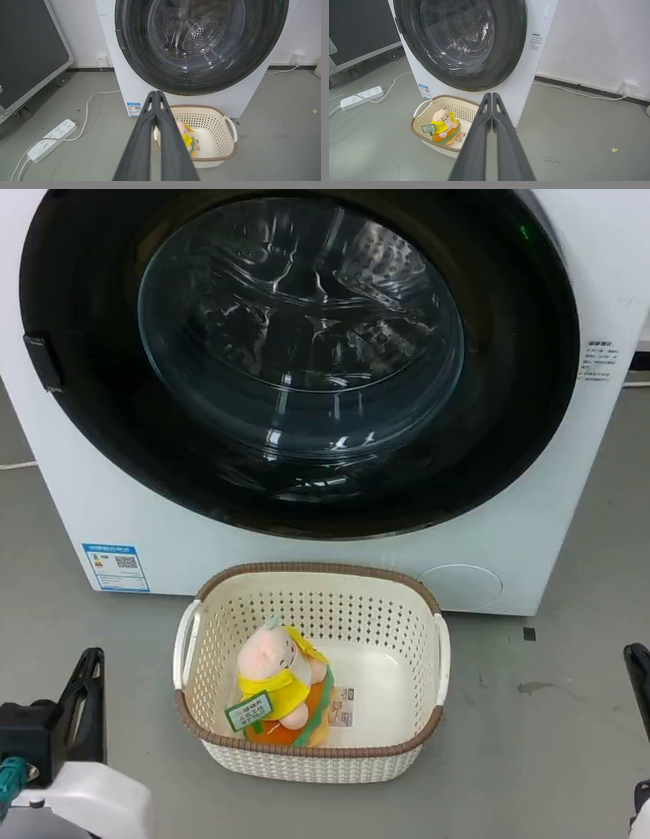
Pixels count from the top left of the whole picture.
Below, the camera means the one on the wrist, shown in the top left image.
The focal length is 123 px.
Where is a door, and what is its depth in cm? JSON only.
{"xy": [140, 63], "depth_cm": 44.6}
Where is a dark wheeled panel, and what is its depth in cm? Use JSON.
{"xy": [27, 50], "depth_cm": 70.8}
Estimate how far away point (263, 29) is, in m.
0.35
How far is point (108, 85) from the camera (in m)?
1.02
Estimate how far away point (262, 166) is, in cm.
49.2
